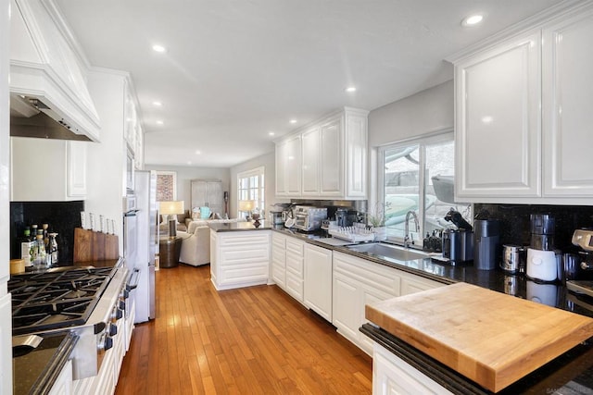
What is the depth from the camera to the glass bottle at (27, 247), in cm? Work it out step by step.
Opposite edges: (27, 226), (27, 267)
Physical size parallel to the image plane: about 26.5 cm
Size in pixels = 267 - 226 = 41 px
Focal length: about 280 px
Distance = focal length * physical size / size in pixels = 280 * 26.5 / 41 = 181.0 cm
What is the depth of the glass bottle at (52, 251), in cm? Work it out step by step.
Opposite edges: (52, 232), (53, 266)
Physical size parallel to the image plane: about 23.9 cm
Size in pixels = sqrt((53 - 52)^2 + (266 - 232)^2) = 34 px
Distance = focal length * physical size / size in pixels = 280 * 23.9 / 34 = 196.8 cm
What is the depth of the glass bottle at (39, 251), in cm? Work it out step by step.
Opposite edges: (39, 229), (40, 268)
Physical size parallel to the image plane: about 26.1 cm
Size in pixels = sqrt((40 - 39)^2 + (268 - 229)^2) = 39 px
Distance = focal length * physical size / size in pixels = 280 * 26.1 / 39 = 187.4 cm
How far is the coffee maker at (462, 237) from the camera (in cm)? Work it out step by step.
Opposite edges: (452, 208), (460, 262)
Physical size parallel to the image plane: about 38.7 cm
Size in pixels = sqrt((460 - 452)^2 + (262 - 208)^2) = 55 px
Distance = focal length * physical size / size in pixels = 280 * 38.7 / 55 = 197.0 cm
